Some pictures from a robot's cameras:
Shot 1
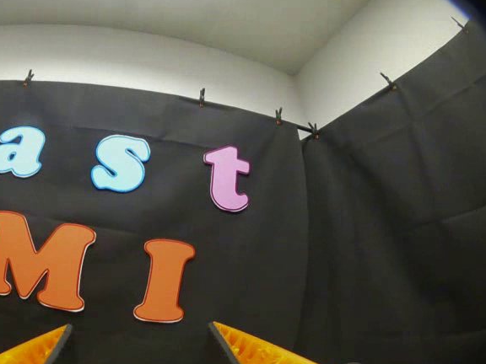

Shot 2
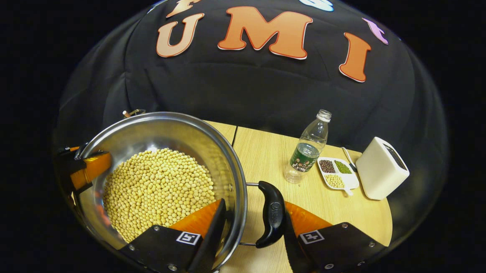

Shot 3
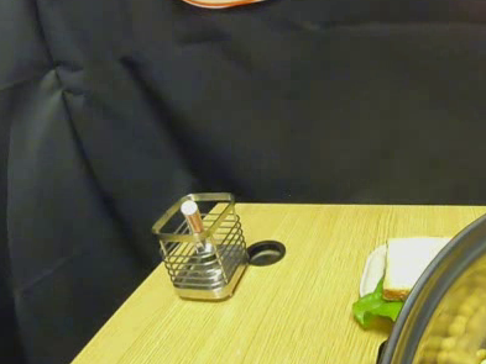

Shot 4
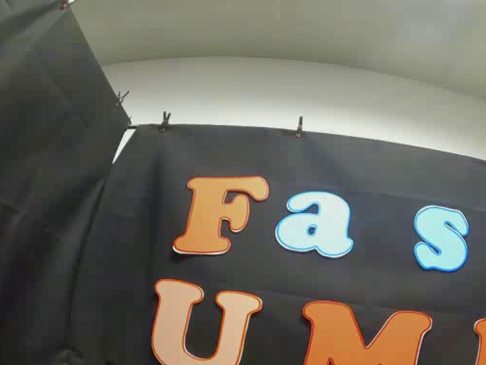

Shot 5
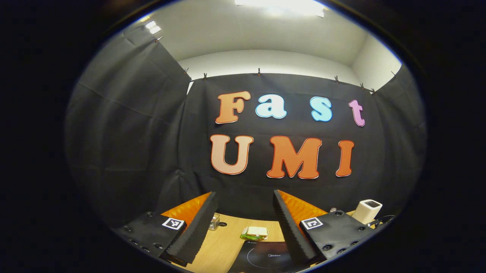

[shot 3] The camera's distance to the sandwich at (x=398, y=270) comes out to 36.6 centimetres.
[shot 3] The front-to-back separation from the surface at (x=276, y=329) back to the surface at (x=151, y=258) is 40.4 centimetres.
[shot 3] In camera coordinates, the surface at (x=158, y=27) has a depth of 62.7 centimetres.
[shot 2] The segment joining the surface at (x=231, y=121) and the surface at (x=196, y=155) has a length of 45.5 centimetres.
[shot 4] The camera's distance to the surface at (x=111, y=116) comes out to 115.3 centimetres.
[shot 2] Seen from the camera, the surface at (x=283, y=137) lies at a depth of 57.9 centimetres.
